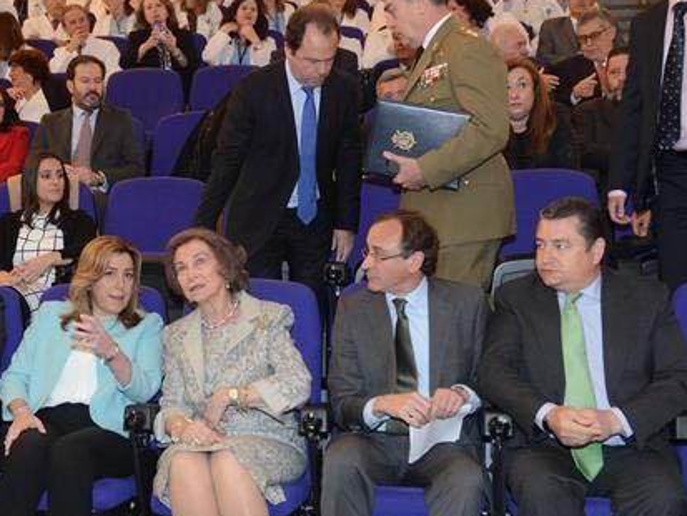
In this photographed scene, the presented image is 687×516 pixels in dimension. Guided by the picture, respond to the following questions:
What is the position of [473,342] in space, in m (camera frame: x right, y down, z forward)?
(0.34, 0.23, 3.30)

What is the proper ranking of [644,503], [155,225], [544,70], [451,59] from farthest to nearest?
[544,70] → [155,225] → [451,59] → [644,503]

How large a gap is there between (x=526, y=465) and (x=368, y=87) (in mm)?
1667

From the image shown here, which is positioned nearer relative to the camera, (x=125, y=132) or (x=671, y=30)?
(x=671, y=30)

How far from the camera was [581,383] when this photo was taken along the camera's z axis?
10.5ft

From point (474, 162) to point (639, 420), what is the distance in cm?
84

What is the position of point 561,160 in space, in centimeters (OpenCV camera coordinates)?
(85, -38, 491)

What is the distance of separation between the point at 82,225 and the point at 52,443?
4.53 ft

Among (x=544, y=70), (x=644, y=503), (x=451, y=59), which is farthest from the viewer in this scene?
(x=544, y=70)

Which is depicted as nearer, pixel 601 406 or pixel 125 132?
pixel 601 406

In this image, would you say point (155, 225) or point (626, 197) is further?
point (155, 225)

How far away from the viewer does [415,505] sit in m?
3.06

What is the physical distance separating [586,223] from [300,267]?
1.03 metres

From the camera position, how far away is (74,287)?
11.1 ft

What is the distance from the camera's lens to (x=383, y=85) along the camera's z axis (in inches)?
160

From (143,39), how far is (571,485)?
438 cm

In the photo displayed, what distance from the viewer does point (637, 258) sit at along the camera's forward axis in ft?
15.2

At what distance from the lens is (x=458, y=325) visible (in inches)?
129

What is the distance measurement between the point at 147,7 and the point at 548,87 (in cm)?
241

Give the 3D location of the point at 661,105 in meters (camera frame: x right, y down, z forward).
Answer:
(0.88, -0.43, 3.54)

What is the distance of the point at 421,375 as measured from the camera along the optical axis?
3279 mm

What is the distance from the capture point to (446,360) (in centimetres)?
326

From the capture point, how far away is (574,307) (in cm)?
326
